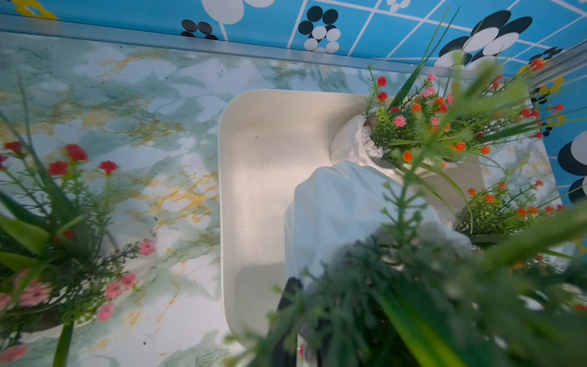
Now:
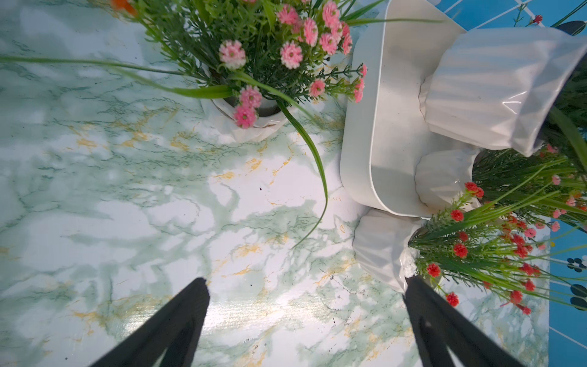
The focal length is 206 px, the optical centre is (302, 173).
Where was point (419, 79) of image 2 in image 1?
[326, 141]
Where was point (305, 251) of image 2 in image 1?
out of view
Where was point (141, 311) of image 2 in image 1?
out of view
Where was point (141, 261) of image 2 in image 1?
out of view
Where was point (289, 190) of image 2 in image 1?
[181, 331]
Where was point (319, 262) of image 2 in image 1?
out of view
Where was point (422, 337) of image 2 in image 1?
on the gripper
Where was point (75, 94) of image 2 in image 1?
out of view
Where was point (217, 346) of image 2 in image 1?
out of view
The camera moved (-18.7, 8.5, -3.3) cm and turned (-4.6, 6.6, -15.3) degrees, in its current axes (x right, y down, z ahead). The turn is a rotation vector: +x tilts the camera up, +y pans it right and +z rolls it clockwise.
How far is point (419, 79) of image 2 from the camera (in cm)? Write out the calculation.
Same point in image 1: (326, 141)
Lens distortion: small, but non-square pixels can throw off triangulation
Depth by eye: about 35.6 cm
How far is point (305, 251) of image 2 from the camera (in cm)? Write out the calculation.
Same point in image 1: out of view, so can't triangulate
Depth by eye: about 26.5 cm
